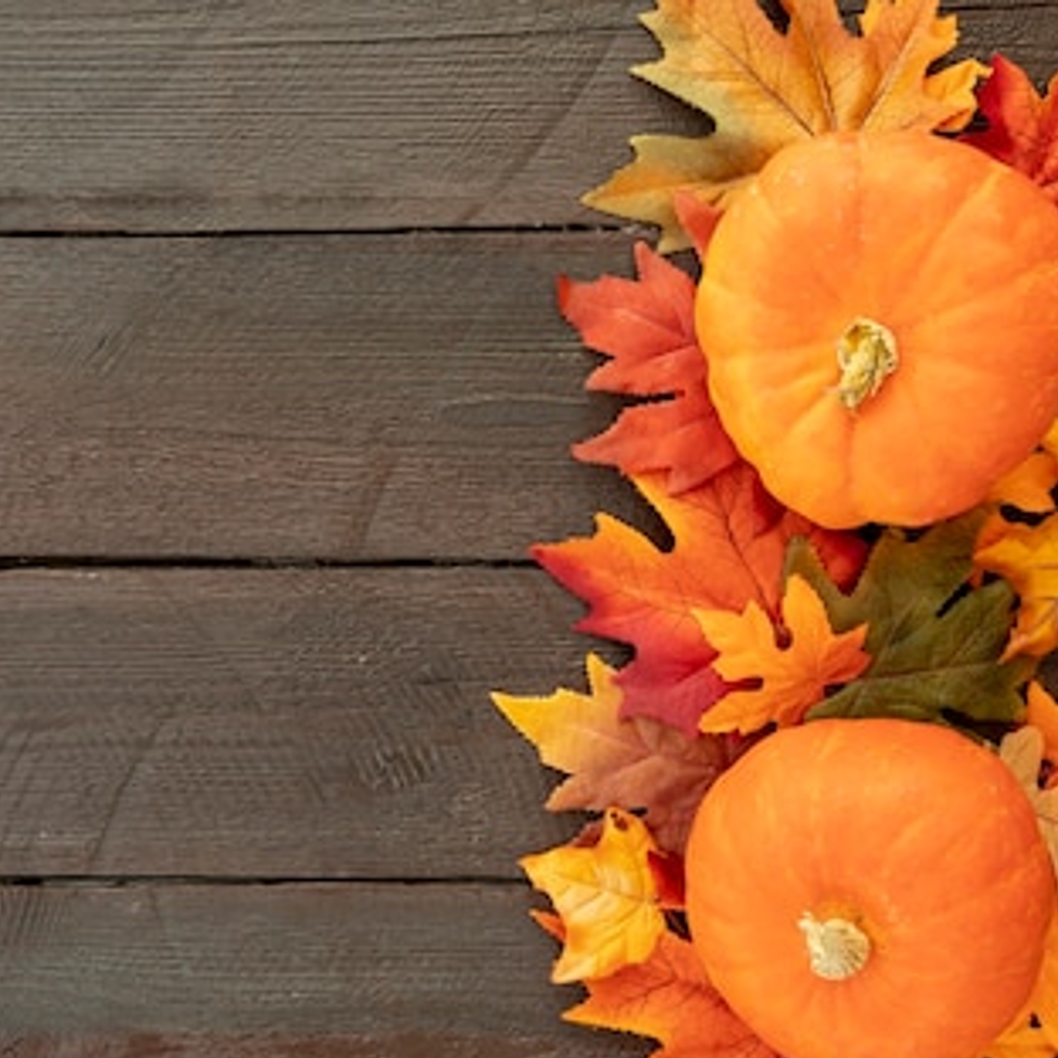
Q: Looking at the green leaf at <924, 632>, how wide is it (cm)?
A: 8.5
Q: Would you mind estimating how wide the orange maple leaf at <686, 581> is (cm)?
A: 8.4
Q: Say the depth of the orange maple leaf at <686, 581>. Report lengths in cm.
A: 99.7
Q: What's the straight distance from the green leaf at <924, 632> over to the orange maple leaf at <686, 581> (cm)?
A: 8.6
